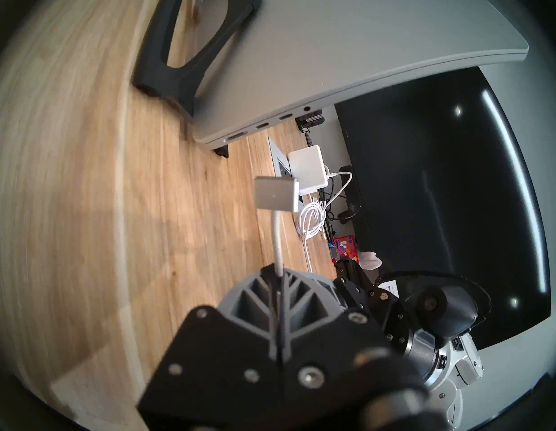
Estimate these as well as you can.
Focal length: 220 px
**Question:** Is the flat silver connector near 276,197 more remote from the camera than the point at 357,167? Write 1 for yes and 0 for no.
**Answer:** 0

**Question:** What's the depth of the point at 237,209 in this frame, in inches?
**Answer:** 8.0 inches.

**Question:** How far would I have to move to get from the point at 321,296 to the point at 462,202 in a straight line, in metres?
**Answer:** 1.247 metres.

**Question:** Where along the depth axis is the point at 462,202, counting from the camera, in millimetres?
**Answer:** 960 millimetres.

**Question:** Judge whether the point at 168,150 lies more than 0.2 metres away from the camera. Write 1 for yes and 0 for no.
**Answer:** 0

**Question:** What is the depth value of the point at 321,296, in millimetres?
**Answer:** 88 millimetres.

